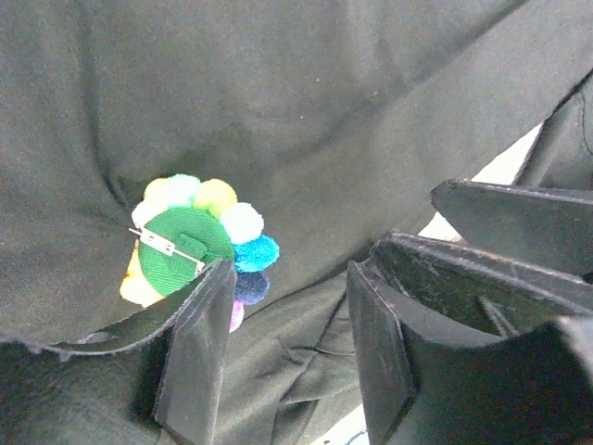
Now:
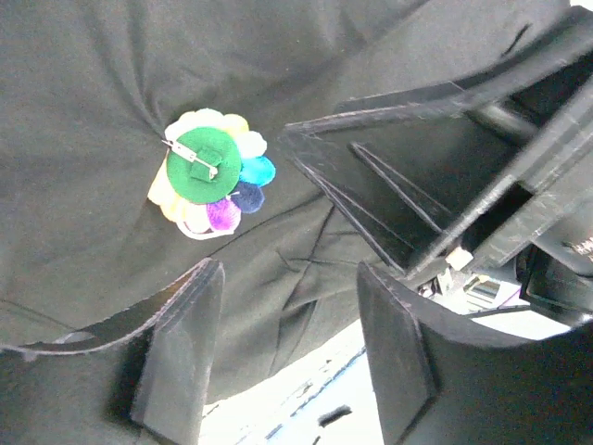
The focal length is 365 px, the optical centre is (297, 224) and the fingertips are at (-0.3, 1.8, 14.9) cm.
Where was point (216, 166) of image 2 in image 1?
[201, 259]
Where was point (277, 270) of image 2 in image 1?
[276, 360]
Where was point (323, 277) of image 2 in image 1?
[329, 372]
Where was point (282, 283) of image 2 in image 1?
[280, 376]
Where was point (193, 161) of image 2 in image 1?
[171, 255]
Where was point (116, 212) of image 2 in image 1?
[82, 318]
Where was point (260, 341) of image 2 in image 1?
[251, 440]
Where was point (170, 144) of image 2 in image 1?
[138, 232]
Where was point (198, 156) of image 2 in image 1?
[177, 247]
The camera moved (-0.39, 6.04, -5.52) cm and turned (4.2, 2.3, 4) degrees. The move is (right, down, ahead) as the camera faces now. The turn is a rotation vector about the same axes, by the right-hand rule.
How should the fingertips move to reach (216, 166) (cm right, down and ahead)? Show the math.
Same point in image 1: (201, 259)
Lens distortion: small
Without the rotation = (201, 259) rotated by (-4.2, -2.3, -4) degrees = (188, 294)
Shift in y = 294 - 166 = 128 px
Pixels from centre = 294 - 224 = 70 px
Depth = (focal length * move down - pixels from centre * move ahead) / shift = (365 * 6.04 - 70 * (-5.52)) / 128 = (2204.6 - (-386.4)) / 128 = 2591 / 128 = 20.2 cm
Right of the camera = (x - centre x) * depth / focal length = (216 - 297) * 20.2 / 365 = -4.5 cm
Down from the camera = (y - centre y) * depth / focal length = (166 - 224) * 20.2 / 365 = -3.2 cm
Offset = (right, down, depth) - fingertips = (-4.5, -3.2, 20.2) - (-0.3, 1.8, 14.9) = (-4.2, -5.0, 5.3) cm
Between the fingers? no
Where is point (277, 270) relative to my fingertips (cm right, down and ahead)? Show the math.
Same point in image 1: (276, 360)
Lens distortion: small
Without the rotation = (276, 360) rotated by (-4.2, -2.3, -4) degrees = (271, 393)
Shift in y = 393 - 270 = 123 px
Pixels from centre = 393 - 224 = 169 px
Depth = (focal length * move down - pixels from centre * move ahead) / shift = (365 * 6.04 - 169 * (-5.52)) / 123 = (2204.6 - (-932.88)) / 123 = 3137.48 / 123 = 25.5 cm
Right of the camera = (x - centre x) * depth / focal length = (277 - 297) * 25.5 / 365 = -1.4 cm
Down from the camera = (y - centre y) * depth / focal length = (270 - 224) * 25.5 / 365 = 3.2 cm
Offset = (right, down, depth) - fingertips = (-1.4, 3.2, 25.5) - (-0.3, 1.8, 14.9) = (-1.1, 1.4, 10.6) cm
Between the fingers? no
